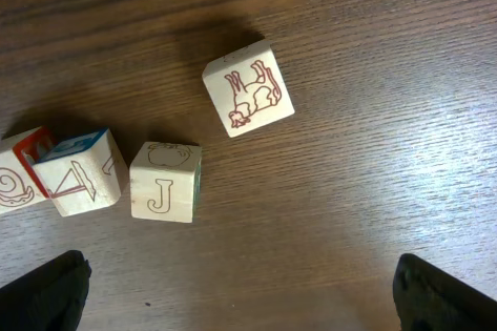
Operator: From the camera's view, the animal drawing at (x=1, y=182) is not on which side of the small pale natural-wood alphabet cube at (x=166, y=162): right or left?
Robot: Right
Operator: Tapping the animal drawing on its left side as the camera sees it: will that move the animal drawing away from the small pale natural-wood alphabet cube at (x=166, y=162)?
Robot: No
